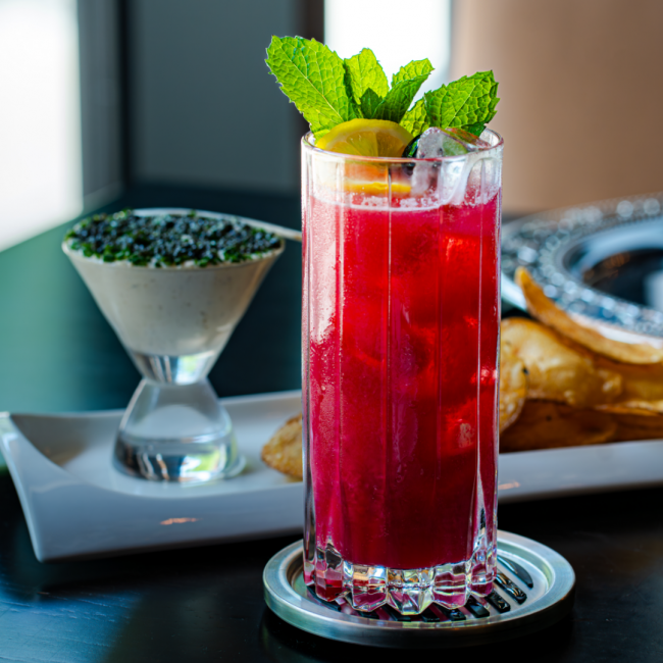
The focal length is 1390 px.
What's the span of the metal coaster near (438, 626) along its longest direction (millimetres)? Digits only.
98
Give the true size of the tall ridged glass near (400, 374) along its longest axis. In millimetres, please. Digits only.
147
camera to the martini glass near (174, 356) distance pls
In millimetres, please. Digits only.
636
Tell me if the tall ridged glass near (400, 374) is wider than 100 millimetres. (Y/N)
N.
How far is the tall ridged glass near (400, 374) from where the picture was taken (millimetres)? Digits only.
449
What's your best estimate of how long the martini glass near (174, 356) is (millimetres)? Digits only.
122
